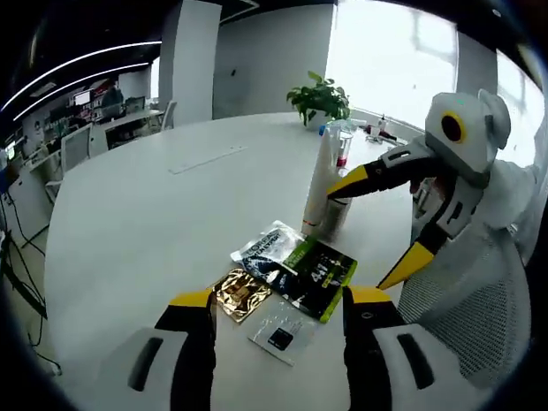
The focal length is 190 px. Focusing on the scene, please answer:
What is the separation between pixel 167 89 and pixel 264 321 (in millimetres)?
3218

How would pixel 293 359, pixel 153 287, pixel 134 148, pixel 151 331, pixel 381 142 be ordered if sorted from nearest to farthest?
pixel 151 331
pixel 293 359
pixel 153 287
pixel 134 148
pixel 381 142

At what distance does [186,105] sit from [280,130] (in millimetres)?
2341

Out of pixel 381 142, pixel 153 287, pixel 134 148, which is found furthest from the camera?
pixel 381 142

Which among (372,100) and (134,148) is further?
(372,100)

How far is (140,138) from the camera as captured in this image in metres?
0.77

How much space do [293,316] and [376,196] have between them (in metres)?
0.39

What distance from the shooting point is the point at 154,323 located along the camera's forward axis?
16.1 cm

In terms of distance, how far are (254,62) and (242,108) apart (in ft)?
3.00

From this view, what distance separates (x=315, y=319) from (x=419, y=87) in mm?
2645

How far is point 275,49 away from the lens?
2234 millimetres

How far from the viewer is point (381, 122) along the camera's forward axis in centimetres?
130.3

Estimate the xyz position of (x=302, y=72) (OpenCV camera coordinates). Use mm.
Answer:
(407, -1952, 2235)

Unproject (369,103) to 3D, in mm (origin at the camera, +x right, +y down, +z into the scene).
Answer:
(1249, -1335, 1960)

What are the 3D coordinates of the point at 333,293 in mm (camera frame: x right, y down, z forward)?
(79, 119, 223)

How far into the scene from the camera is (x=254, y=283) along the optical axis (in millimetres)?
233

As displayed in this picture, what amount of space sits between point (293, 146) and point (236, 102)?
10.005ft

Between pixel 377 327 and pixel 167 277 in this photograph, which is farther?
pixel 167 277

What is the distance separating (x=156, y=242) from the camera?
269mm

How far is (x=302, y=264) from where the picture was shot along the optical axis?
261mm

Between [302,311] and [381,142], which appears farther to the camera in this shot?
[381,142]

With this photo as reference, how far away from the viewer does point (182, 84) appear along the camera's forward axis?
214.4cm

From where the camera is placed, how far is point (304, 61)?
212.5cm
